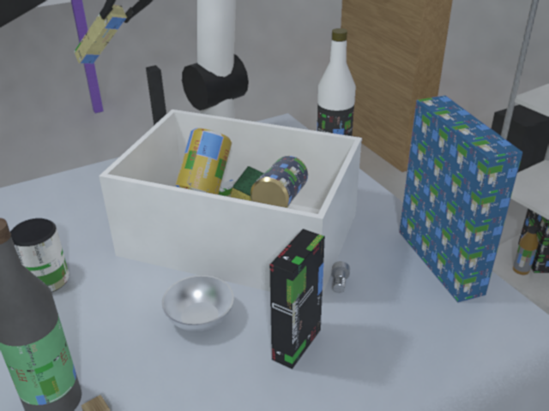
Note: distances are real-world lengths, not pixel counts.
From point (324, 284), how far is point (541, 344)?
0.340m

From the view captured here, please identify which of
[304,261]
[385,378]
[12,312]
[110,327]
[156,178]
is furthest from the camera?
[156,178]

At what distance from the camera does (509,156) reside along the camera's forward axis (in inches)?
32.76

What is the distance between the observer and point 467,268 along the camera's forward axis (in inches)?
36.92

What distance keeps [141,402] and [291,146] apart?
53.4 centimetres

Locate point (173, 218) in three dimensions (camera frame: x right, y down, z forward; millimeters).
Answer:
(-165, 22, 987)

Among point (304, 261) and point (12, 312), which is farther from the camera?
point (304, 261)

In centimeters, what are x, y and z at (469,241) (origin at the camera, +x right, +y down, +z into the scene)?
(29.4, 5.4, 90.9)

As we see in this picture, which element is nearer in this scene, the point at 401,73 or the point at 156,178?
the point at 156,178

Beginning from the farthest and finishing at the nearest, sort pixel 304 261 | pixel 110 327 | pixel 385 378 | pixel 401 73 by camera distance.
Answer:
pixel 401 73 → pixel 110 327 → pixel 385 378 → pixel 304 261

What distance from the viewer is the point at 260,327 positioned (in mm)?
940

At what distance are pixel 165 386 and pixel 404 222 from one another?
0.518 m

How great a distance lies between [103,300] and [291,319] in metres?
0.354

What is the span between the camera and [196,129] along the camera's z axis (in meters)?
1.040

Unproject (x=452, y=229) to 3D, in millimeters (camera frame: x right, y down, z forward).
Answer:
(280, 38, 950)

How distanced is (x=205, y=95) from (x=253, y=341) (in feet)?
1.700

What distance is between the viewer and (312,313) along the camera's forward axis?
34.52 inches

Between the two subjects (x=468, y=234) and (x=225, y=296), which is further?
(x=225, y=296)

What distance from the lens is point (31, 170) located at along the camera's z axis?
2.769m

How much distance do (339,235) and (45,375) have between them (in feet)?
1.706

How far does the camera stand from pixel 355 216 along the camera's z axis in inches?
46.39

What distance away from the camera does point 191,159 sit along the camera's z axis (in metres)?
1.028

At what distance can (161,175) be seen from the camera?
1180mm
